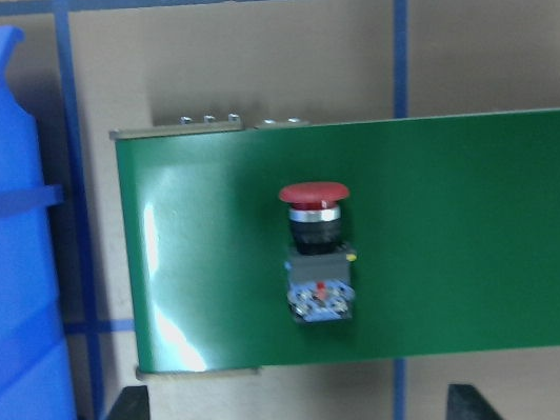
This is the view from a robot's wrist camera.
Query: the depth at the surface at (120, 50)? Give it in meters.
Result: 0.348 meters
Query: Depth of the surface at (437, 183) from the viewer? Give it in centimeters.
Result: 30.1 centimeters
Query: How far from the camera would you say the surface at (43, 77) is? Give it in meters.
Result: 0.349 meters
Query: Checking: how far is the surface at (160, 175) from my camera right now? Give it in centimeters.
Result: 29.2 centimeters
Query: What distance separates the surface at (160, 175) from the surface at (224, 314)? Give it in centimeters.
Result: 9.5 centimeters
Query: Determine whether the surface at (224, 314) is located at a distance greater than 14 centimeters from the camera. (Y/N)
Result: Y
